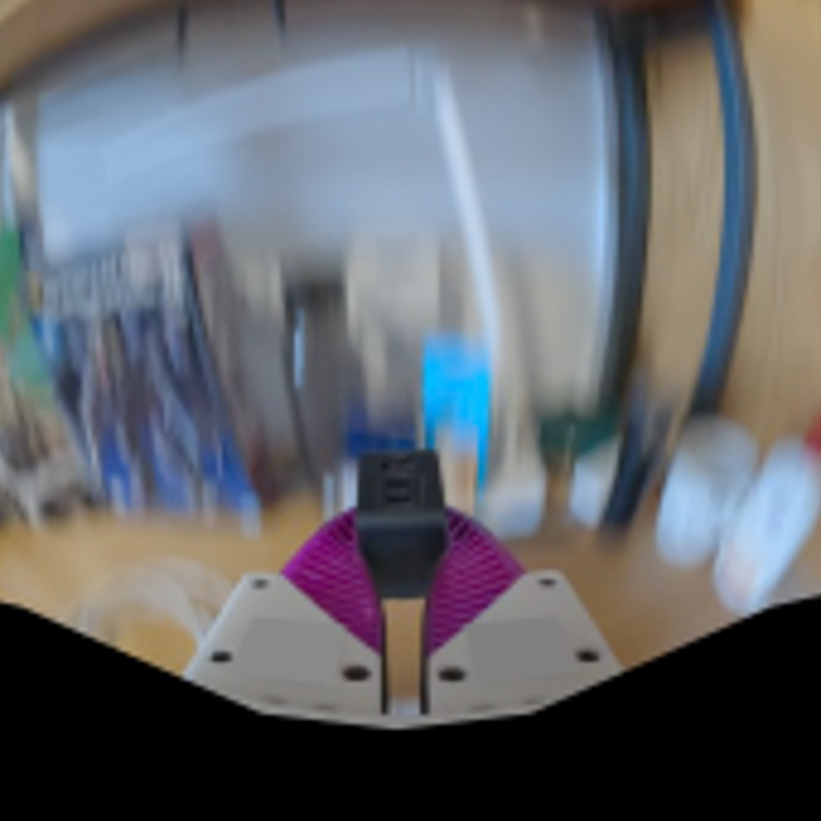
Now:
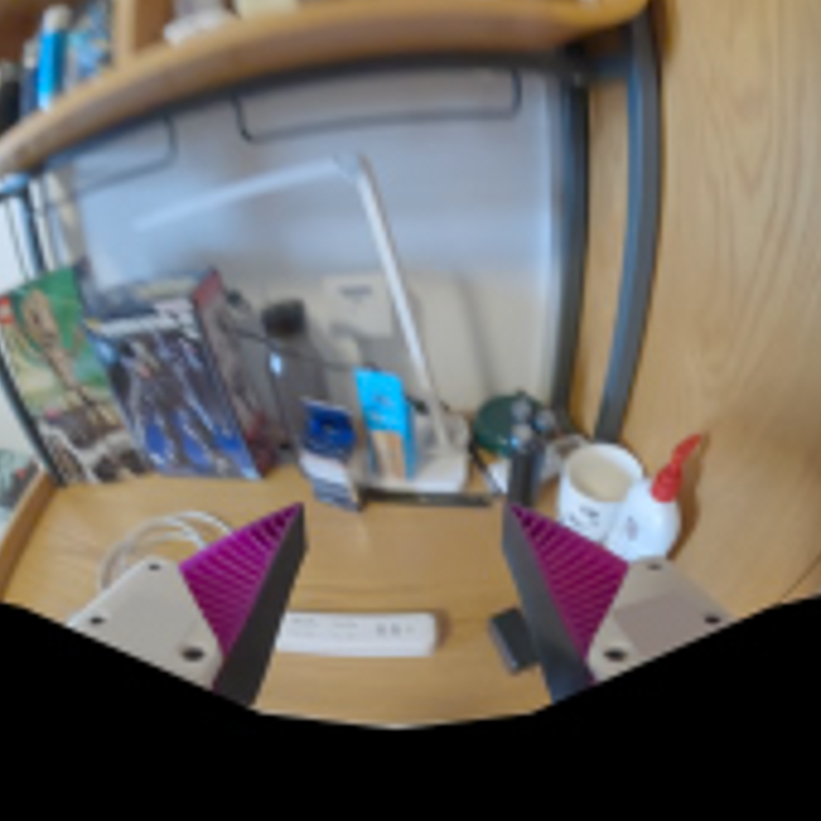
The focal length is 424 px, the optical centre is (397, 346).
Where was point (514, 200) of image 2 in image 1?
[571, 167]
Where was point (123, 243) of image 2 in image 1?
[86, 203]
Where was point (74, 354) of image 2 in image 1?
[11, 344]
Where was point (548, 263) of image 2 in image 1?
[602, 242]
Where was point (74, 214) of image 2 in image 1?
[29, 165]
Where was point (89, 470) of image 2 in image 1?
[30, 502]
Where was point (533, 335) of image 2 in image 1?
[583, 327]
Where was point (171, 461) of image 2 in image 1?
[136, 489]
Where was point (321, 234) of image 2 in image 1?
[347, 191]
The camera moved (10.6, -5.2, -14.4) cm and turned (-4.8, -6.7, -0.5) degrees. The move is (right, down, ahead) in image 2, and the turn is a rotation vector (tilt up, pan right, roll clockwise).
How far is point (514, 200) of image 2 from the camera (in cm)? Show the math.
Match in image 1: (571, 167)
Lens distortion: too large to triangulate
Estimated depth ~ 55.8 cm
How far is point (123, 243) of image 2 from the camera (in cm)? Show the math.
Match in image 1: (86, 203)
Lens distortion: too large to triangulate
Estimated depth ~ 57.3 cm
